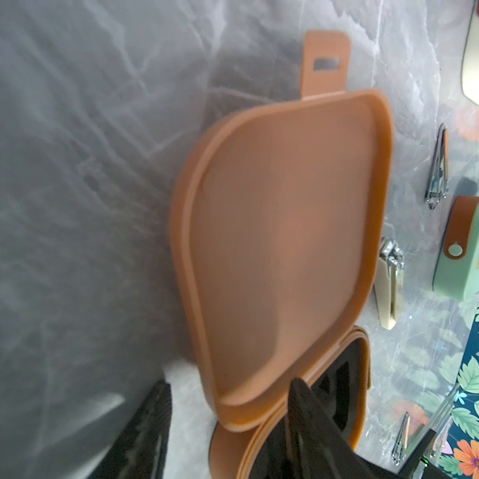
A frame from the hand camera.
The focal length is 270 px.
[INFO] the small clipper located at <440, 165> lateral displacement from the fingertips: Right by 0.169 m.
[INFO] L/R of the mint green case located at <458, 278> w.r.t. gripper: Right.
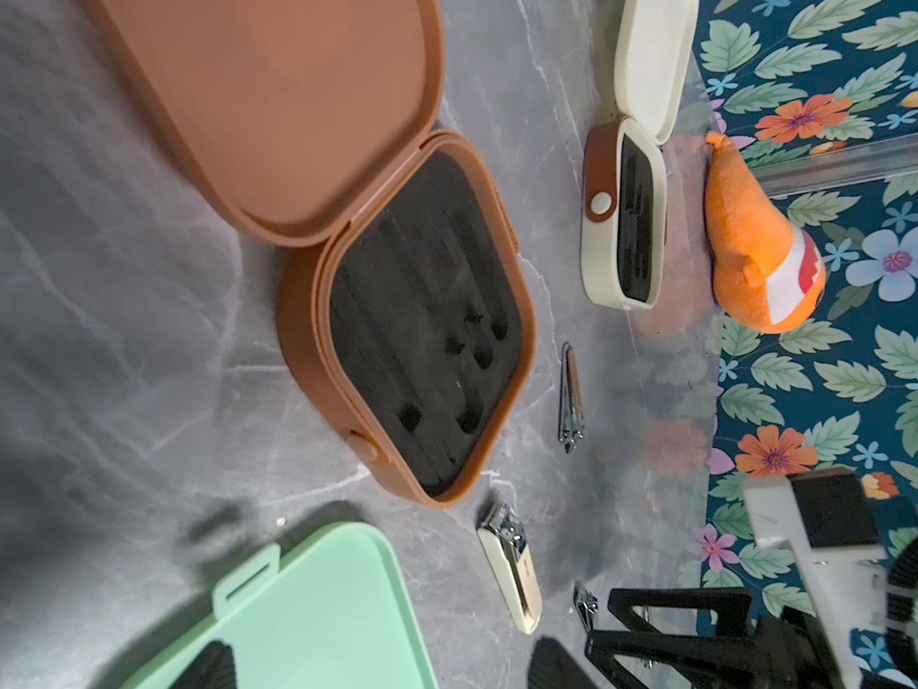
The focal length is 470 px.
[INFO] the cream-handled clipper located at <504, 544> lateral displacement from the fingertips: Right by 0.054 m.
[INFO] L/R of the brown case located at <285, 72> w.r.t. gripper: Left.
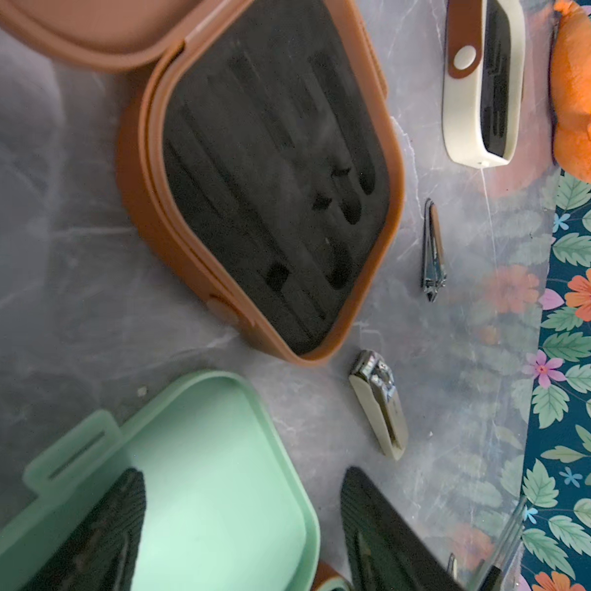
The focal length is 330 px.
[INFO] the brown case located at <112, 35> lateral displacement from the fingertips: Left by 0.029 m.
